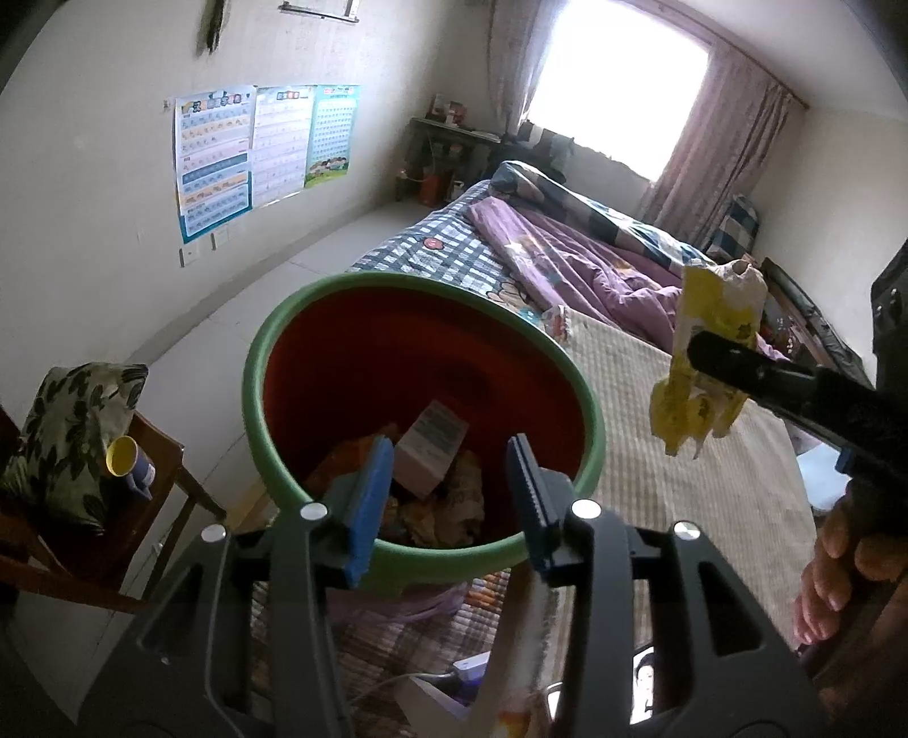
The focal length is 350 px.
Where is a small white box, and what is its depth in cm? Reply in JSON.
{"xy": [428, 449], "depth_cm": 30.9}
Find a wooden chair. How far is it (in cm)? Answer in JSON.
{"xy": [165, 453], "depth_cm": 49.5}
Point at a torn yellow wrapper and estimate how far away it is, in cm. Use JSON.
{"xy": [709, 318], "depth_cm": 13.9}
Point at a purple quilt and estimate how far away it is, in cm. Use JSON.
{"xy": [567, 255], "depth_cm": 132.5}
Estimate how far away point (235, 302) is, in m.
1.407
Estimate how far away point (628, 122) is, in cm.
203.7
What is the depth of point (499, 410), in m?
0.338
